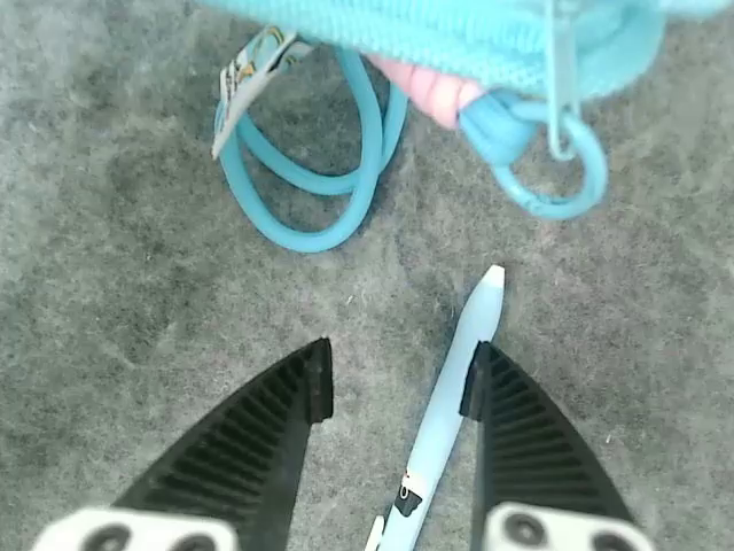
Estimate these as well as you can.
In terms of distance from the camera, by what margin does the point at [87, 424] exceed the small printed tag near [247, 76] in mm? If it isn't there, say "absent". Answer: The range offset of the point at [87, 424] beyond the small printed tag near [247, 76] is 33 mm.
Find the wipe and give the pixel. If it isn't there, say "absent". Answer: absent
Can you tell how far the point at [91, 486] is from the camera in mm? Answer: Relative to the camera, the point at [91, 486] sits at a depth of 167 mm.
